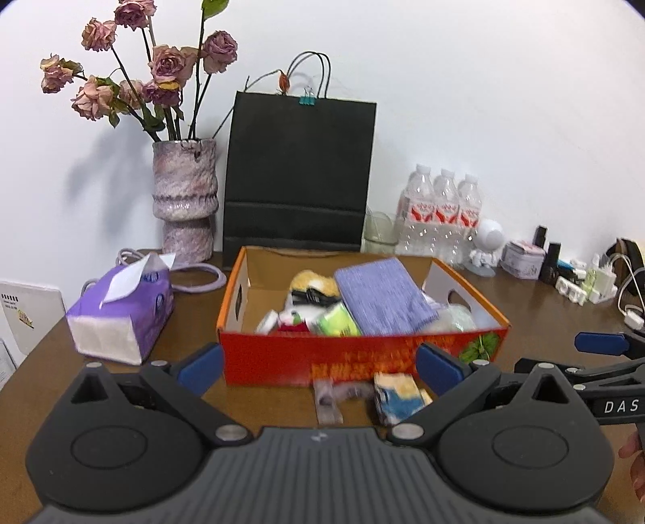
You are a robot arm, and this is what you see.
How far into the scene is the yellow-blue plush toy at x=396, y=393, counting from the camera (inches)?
10.8 inches
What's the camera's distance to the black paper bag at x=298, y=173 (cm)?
50.4 centimeters
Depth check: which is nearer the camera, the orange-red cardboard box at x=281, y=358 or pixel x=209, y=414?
Pixel x=209, y=414
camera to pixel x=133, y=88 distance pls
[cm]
38.4 centimeters
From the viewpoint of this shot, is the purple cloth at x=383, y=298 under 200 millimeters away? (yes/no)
No
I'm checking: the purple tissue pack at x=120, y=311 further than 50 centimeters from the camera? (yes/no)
No
